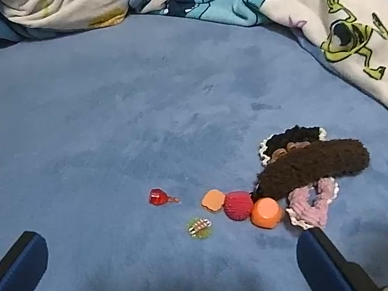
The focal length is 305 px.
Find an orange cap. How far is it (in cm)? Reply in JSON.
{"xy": [266, 213], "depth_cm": 23.3}
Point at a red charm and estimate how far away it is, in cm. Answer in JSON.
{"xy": [158, 197], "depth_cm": 25.7}
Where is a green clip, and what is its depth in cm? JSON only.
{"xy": [199, 226], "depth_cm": 23.7}
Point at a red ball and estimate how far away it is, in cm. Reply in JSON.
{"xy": [237, 204], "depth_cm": 24.0}
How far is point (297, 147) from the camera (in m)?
0.267
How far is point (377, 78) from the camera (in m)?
0.345
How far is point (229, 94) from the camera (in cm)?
36.5
